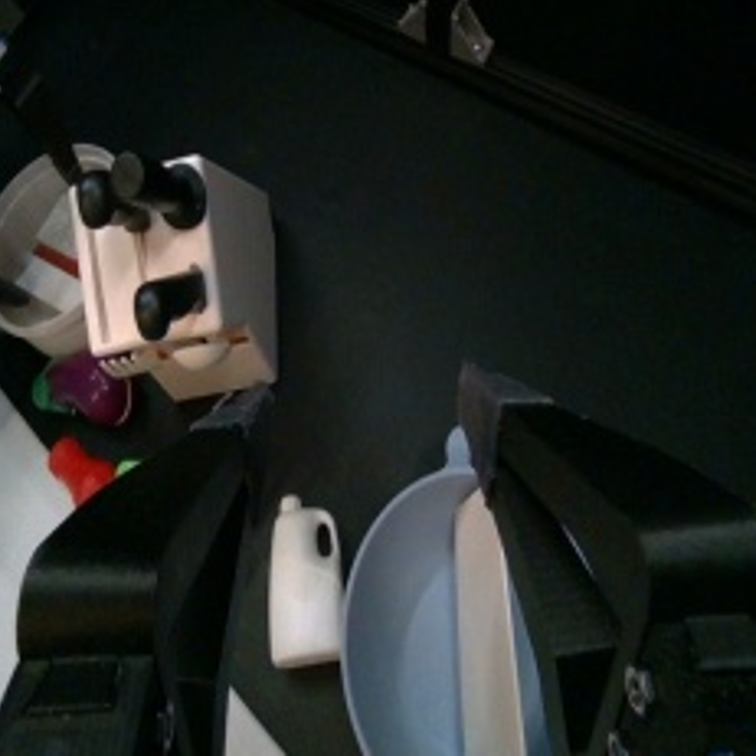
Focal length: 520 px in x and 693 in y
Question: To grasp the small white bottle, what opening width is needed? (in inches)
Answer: 1.6

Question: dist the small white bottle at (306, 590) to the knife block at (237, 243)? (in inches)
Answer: 6.1

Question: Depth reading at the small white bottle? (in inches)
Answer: 11.4

